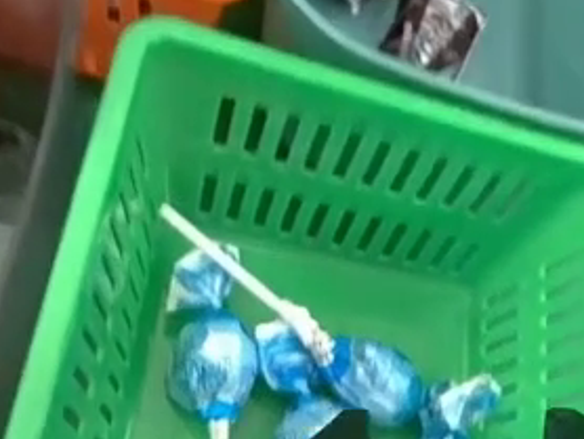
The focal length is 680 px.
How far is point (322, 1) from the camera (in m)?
0.21
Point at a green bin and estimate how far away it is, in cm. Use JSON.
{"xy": [429, 221], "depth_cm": 17.4}
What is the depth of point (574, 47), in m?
0.21
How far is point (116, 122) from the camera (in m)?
0.12
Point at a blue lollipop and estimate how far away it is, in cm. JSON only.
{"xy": [213, 366], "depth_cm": 15.1}
